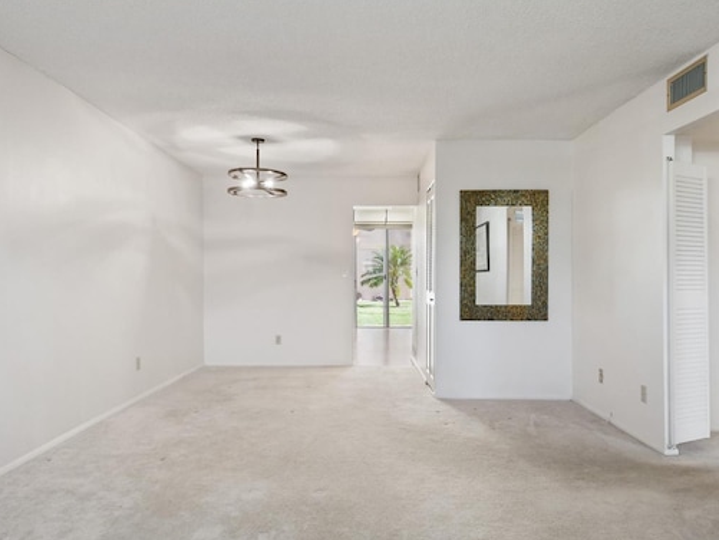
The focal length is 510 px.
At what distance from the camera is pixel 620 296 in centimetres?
400

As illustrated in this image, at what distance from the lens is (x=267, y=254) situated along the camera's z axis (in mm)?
6617

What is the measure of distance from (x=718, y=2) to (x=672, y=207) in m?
1.37

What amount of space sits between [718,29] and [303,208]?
187 inches

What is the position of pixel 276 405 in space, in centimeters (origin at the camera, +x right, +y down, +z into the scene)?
(-75, 122, 459)

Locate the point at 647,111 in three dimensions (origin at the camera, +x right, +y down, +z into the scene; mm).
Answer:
(2032, -1119, 3613)

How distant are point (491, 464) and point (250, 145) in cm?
365

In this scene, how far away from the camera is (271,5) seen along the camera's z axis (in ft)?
7.99

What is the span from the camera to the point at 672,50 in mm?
2987

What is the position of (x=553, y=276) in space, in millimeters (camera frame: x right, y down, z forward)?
(1862, 61, 4929)

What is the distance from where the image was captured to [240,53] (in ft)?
9.77

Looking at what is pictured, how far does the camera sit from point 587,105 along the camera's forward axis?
12.9 ft

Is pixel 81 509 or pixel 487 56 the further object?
pixel 487 56

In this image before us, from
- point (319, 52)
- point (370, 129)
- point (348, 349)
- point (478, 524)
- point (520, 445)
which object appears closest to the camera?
point (478, 524)

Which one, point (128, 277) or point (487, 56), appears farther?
point (128, 277)

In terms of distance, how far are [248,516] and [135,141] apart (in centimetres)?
359

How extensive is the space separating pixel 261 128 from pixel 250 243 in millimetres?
2376

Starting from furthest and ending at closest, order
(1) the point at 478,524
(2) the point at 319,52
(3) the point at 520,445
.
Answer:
1. (3) the point at 520,445
2. (2) the point at 319,52
3. (1) the point at 478,524

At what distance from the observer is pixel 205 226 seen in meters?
6.63

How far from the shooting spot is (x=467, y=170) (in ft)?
16.3

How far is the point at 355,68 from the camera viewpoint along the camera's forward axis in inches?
126

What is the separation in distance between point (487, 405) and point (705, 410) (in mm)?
1663

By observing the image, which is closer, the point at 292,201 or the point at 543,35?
the point at 543,35
